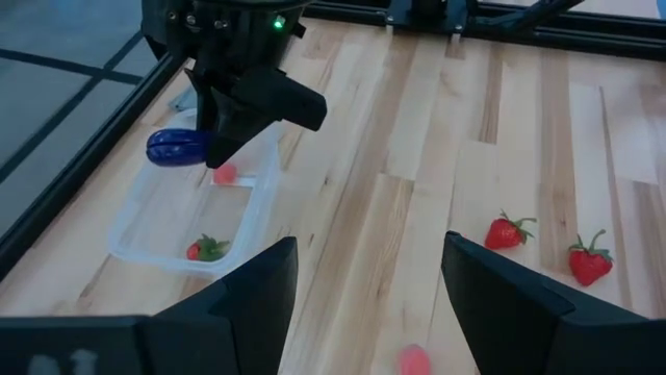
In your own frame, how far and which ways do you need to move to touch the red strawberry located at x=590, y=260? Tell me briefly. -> It's 23 centimeters right, 11 centimeters down and 18 centimeters forward.
